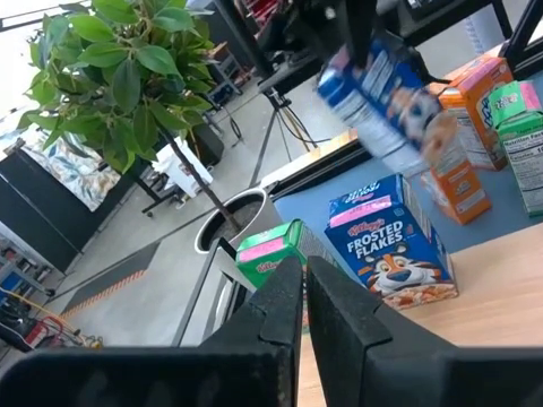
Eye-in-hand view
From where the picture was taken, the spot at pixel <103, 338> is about 2.93 m away.
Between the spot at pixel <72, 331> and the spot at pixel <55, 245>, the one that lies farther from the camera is the spot at pixel <55, 245>.
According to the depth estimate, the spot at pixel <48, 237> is 4.94 m from the camera.
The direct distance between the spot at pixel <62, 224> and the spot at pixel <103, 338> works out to 2.79 m.
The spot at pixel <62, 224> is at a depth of 5.09 m.
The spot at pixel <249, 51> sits 1.13 m from the camera.
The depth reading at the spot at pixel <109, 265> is 4.23 m.
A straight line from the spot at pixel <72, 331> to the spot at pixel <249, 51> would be 3.10 m long.
